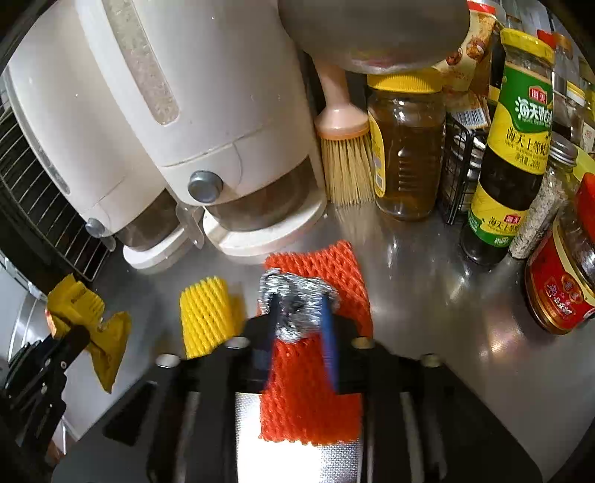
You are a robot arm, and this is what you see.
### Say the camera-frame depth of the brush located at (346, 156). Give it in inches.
approximately 7.7 in

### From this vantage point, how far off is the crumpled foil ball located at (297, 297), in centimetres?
approximately 13.6 cm

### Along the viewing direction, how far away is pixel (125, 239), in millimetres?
approximately 243 mm

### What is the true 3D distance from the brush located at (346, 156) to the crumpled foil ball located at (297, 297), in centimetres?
approximately 13.6 cm

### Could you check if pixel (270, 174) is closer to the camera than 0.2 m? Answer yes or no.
yes

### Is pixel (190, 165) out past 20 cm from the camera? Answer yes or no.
no

